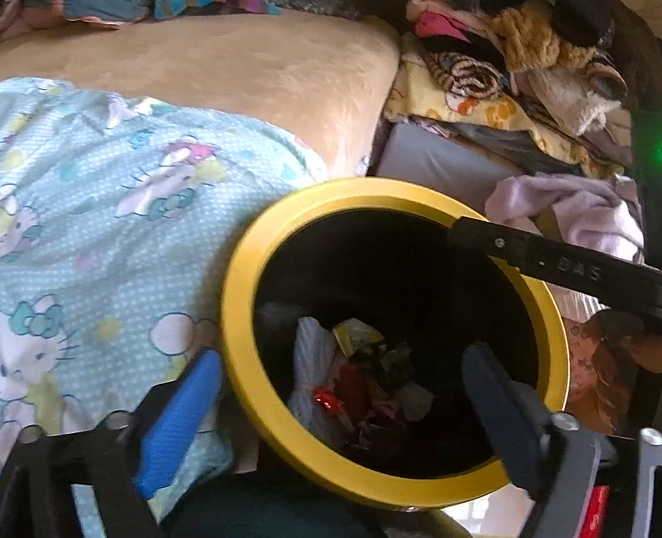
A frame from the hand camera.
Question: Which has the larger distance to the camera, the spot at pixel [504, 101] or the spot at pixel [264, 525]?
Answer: Looks like the spot at pixel [504, 101].

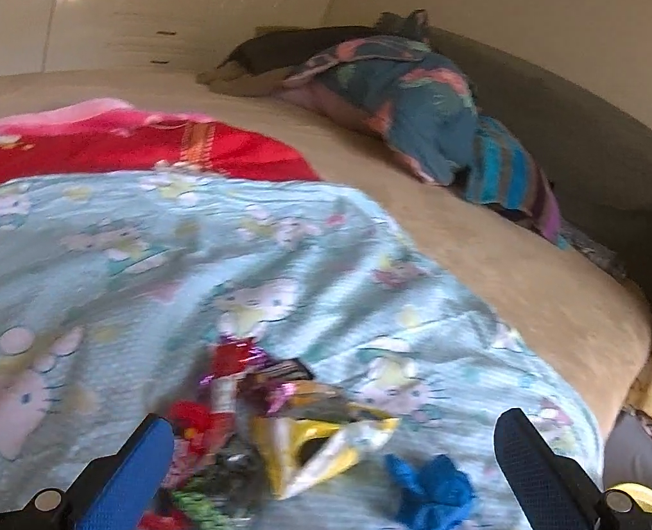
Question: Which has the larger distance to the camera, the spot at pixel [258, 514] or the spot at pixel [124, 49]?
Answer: Looks like the spot at pixel [124, 49].

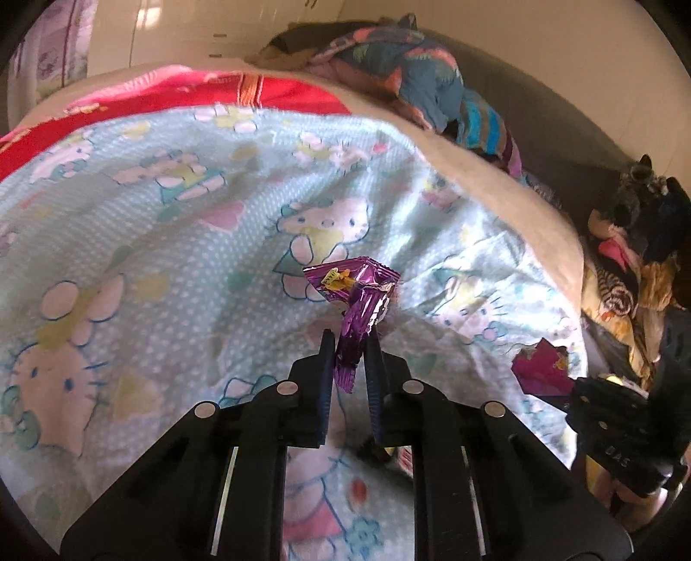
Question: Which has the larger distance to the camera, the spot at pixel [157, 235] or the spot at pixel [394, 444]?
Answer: Looks like the spot at pixel [157, 235].

